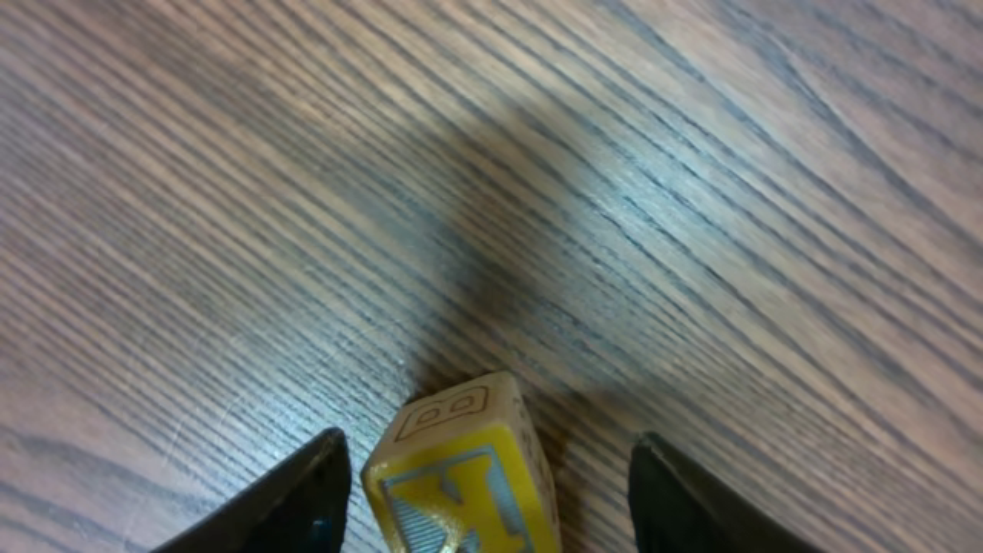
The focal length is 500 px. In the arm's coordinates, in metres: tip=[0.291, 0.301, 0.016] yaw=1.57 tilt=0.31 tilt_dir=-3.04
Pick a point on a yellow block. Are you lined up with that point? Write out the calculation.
Yellow block: pixel (463, 484)
Where the gripper would land: (486, 457)
Offset right in the picture ≈ -0.004 m
Offset up in the picture ≈ -0.001 m
Picture right, in the arm's axes = (cos(yaw), sin(yaw)) = (cos(1.57), sin(1.57)) = (0.001, 1.000)
Picture up, in the arm's axes = (-sin(yaw), cos(yaw)) = (-1.000, 0.001)
Move = offset right × picture right + offset up × picture up = -0.004 × (0.001, 1.000) + (-0.001) × (-1.000, 0.001) = (0.001, -0.004) m
Goal = tip + move = (0.291, 0.301) + (0.001, -0.004) = (0.292, 0.297) m
Length of the move = √(0.001² + (-0.004)²) = 0.004 m
Lined up (within 0.02 m)? 0.004 < 0.02, so yes
